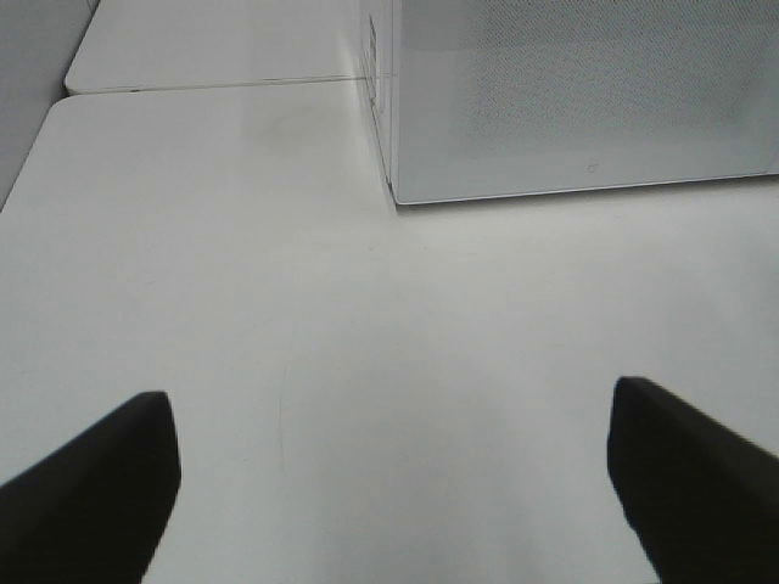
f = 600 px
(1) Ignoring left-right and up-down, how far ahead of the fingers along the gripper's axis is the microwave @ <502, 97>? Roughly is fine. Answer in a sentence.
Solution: Along the gripper's pointing direction, the microwave @ <502, 97> lies ahead of the fingertips by 15 inches.
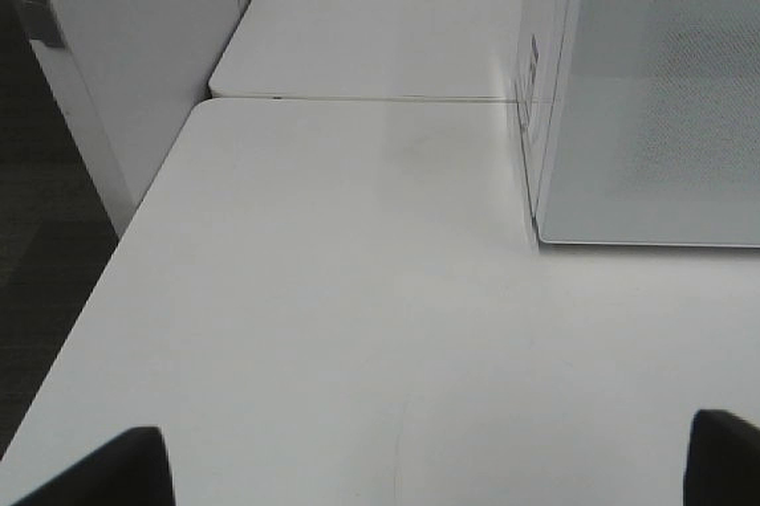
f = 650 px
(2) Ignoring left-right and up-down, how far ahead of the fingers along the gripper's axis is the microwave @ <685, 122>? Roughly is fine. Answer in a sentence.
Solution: Along the gripper's pointing direction, the microwave @ <685, 122> lies ahead of the fingertips by 14 inches.
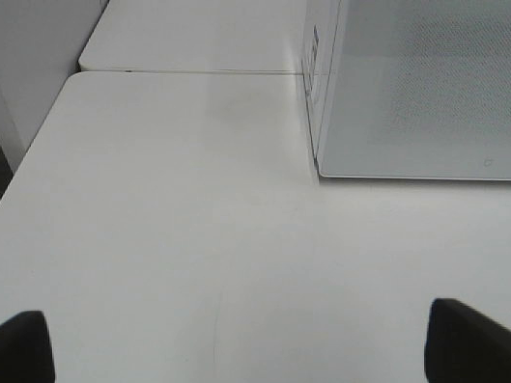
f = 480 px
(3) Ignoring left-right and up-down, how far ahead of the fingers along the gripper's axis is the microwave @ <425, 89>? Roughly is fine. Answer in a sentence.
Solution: Along the gripper's pointing direction, the microwave @ <425, 89> lies ahead of the fingertips by 14 inches.
